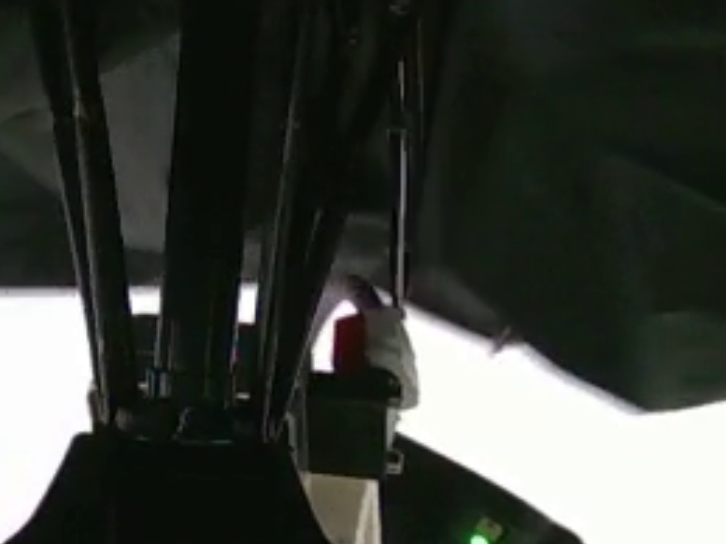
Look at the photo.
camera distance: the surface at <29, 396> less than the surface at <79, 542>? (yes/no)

No

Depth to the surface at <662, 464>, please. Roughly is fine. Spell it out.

Seventy-six centimetres

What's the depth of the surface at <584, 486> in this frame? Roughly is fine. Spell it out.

Seventy-five centimetres

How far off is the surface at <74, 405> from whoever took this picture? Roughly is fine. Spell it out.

Seventy-six centimetres

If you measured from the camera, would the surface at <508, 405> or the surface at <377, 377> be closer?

The surface at <377, 377>

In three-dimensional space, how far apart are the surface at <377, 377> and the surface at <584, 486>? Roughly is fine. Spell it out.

Fifty-eight centimetres

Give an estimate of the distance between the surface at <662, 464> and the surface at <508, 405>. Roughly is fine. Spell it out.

Eleven centimetres

